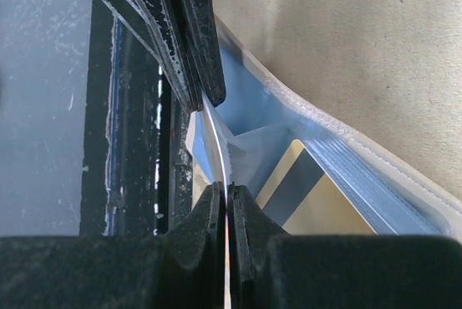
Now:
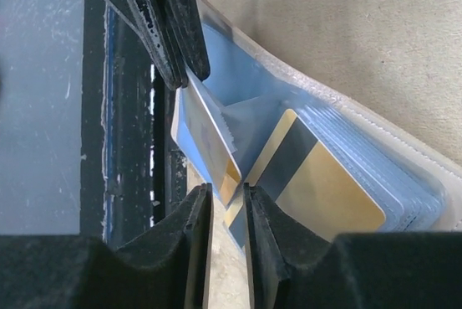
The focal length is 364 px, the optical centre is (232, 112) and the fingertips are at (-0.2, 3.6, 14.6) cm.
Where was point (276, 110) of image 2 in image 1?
[285, 138]
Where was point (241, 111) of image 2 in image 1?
[250, 140]
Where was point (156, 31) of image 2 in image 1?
[177, 58]
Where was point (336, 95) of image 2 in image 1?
[344, 128]
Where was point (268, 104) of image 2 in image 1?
[277, 132]
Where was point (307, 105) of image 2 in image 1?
[315, 137]
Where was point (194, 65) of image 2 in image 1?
[211, 91]
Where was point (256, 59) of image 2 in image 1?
[266, 85]
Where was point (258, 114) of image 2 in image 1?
[266, 141]
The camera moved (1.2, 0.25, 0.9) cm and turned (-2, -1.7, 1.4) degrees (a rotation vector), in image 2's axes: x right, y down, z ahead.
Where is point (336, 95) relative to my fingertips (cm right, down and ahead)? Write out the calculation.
Same point in image 1: (344, 128)
Lens distortion: small
Corrected for the turn = (344, 128) rotated by (2, 1.7, -1.4) degrees = (356, 112)
Parallax in x = 356 - 336 = 20 px
Pixels from centre = 356 - 232 = 124 px
Depth = (focal length * move right - pixels from centre * move ahead) / parallax = (364 * 1.2 - 124 * 0.9) / 20 = (436.8 - 111.6) / 20 = 325.2 / 20 = 16.3 cm
Right of the camera = (x - centre x) * depth / focal length = (336 - 232) * 16.3 / 364 = 4.7 cm
Down from the camera = (y - centre y) * depth / focal length = (95 - 112) * 16.3 / 364 = -0.8 cm
From the fingertips = (right, down, depth) - fingertips = (4.7, -0.8, 16.3) - (-0.2, 3.6, 14.6) = (4.9, -4.4, 1.7) cm
Between the fingers? no
